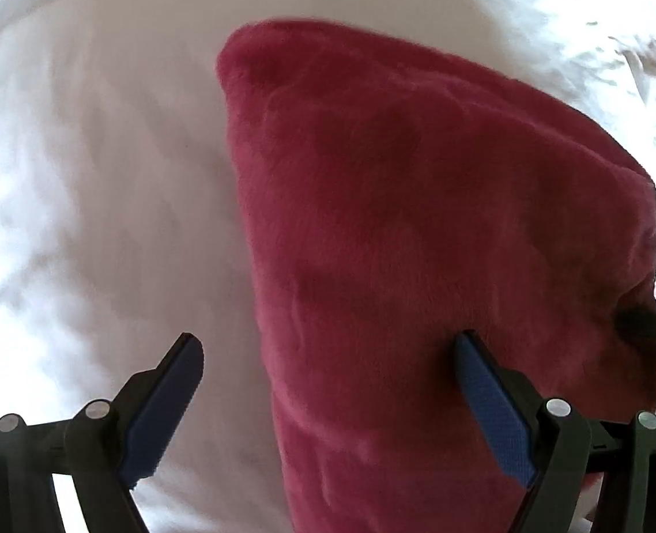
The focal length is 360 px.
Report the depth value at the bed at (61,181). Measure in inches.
Roughly 8.7 inches.

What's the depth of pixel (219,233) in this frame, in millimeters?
Roughly 232 millimeters.

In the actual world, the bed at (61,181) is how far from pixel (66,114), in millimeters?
64 millimeters

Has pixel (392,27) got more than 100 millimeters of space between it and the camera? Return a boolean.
true

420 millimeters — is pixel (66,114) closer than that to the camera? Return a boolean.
true

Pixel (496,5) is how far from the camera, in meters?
Maybe 0.297 meters.

